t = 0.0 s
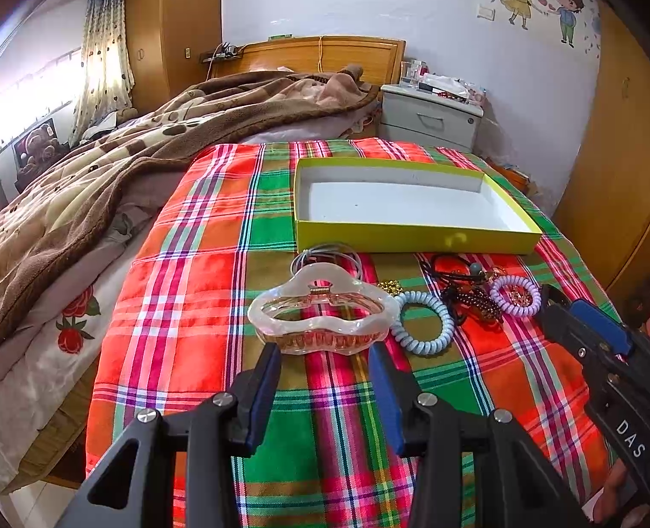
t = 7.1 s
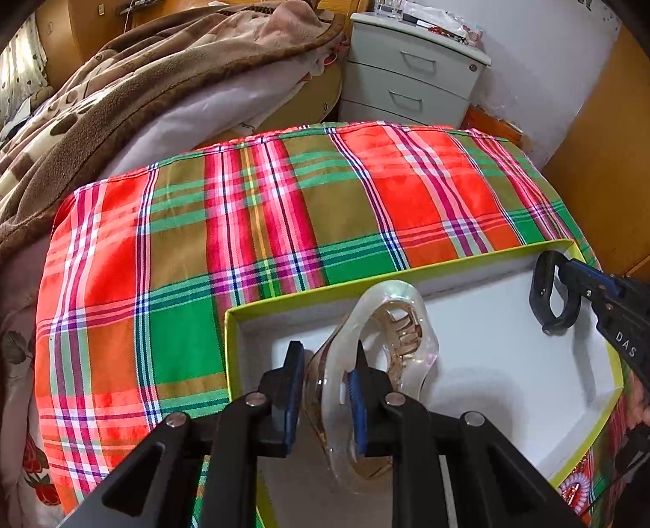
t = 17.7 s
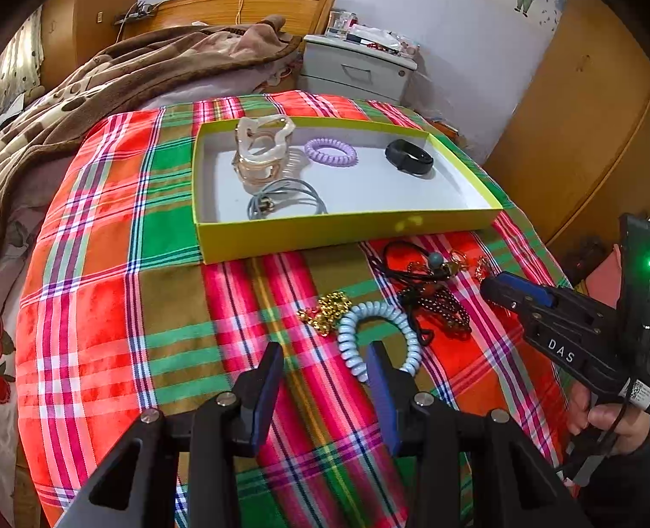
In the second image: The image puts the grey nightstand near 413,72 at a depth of 575 mm.
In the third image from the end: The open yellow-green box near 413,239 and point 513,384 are 148 mm apart.
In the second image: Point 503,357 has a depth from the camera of 130 mm.
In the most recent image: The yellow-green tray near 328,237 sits 170 mm from the camera.
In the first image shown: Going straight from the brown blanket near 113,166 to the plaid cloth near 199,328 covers 653 mm.
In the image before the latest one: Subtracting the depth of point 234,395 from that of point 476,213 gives 105 mm.
